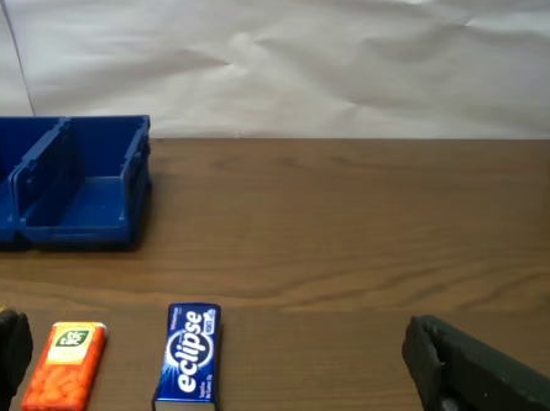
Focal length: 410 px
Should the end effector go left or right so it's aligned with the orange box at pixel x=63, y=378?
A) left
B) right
A

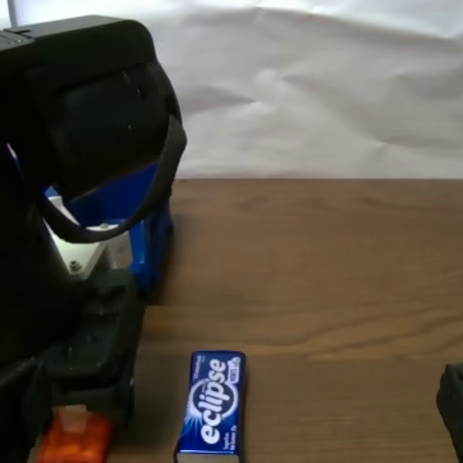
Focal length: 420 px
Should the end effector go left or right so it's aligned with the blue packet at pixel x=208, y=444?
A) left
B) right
A

